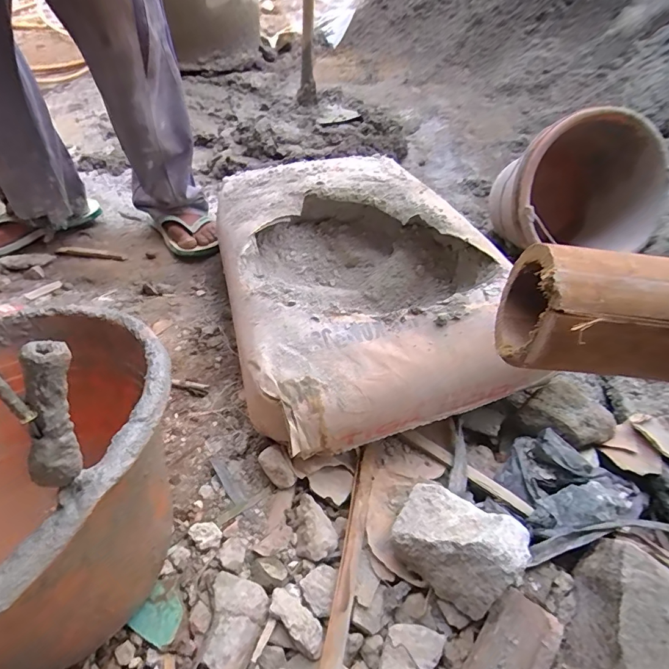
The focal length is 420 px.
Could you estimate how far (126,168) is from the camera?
123.0 centimetres

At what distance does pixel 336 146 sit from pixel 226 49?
805mm

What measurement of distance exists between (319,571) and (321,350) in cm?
22.2

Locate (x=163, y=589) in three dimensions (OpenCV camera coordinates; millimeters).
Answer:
(-159, 236, 391)

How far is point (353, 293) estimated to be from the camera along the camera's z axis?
2.321ft

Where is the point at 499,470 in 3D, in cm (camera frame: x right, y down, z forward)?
(19.8, 16.4, 50.8)

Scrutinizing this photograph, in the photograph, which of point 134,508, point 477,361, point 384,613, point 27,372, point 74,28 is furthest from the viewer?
point 74,28

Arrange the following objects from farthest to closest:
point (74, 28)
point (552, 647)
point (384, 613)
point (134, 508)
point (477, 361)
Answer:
point (74, 28) > point (477, 361) > point (384, 613) > point (552, 647) > point (134, 508)

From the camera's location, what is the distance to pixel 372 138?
118.7 cm

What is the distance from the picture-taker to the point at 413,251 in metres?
0.726

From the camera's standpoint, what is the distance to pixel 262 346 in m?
0.481

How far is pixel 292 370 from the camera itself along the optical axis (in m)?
0.455

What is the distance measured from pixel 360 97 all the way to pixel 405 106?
168 millimetres

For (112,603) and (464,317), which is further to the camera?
(464,317)

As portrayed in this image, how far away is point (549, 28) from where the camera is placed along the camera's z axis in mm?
1580

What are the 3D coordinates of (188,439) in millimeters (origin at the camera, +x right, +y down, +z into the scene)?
(-176, 127, 508)

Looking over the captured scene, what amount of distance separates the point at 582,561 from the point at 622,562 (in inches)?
2.41

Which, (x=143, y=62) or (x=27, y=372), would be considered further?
(x=143, y=62)

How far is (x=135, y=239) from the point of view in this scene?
0.912 metres

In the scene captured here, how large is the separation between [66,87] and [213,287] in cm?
145.5

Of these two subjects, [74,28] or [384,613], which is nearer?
[384,613]

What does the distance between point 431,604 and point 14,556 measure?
0.361 meters

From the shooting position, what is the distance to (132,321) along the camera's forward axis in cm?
36.4
